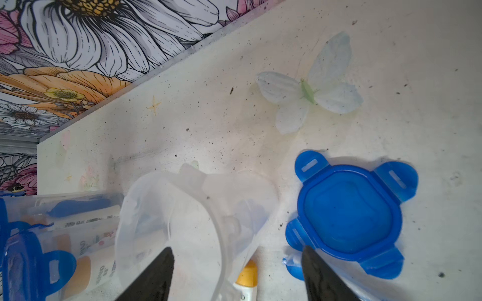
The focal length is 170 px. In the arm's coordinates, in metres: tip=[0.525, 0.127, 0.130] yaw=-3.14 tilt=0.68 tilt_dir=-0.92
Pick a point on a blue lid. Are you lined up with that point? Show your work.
Blue lid: pixel (349, 221)
Where the gripper would land if lowered straight down: (281, 207)
Offset right in the image ≈ 0.068 m
Offset up in the image ≈ -0.004 m
Image right, in the arm's axes = (cos(yaw), sin(yaw)) = (cos(-3.14), sin(-3.14)) = (-1.000, -0.002)
Image up, in the arm's axes = (-sin(yaw), cos(yaw)) = (0.002, -1.000)
Move = offset right · image right + offset up · image up = 0.068 · (-1.000, -0.002) + (-0.004) · (0.002, -1.000) = (-0.068, 0.004) m
Target = tip + move = (0.525, 0.127) + (-0.068, 0.004) = (0.457, 0.131) m
Distance to move = √((-0.068)² + 0.004²) = 0.068 m
Lined up (within 0.02 m)? 0.068 ≥ 0.02, so no
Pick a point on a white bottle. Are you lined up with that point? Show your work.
White bottle: pixel (246, 283)
Where the gripper would land if lowered straight down: (281, 207)
Offset right in the image ≈ -0.036 m
Offset up in the image ≈ -0.080 m
Image right, in the arm's axes = (cos(yaw), sin(yaw)) = (cos(-3.14), sin(-3.14)) = (-1.000, -0.002)
Image up, in the arm's axes = (-sin(yaw), cos(yaw)) = (0.002, -1.000)
Move = offset right · image right + offset up · image up = -0.036 · (-1.000, -0.002) + (-0.080) · (0.002, -1.000) = (0.036, 0.080) m
Target = tip + move = (0.525, 0.127) + (0.036, 0.080) = (0.561, 0.207) m
Distance to move = √(0.036² + 0.080²) = 0.088 m
Lined up (within 0.02 m)? 0.088 ≥ 0.02, so no
